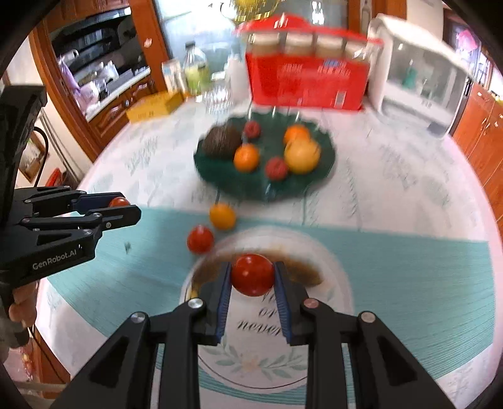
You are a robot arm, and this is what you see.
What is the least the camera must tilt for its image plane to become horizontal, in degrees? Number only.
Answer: 36
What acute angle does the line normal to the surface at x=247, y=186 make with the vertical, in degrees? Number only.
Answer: 20
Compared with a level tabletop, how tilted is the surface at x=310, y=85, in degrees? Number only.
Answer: 83
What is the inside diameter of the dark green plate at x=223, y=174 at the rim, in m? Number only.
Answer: 0.214
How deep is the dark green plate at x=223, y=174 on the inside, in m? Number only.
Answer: 0.018
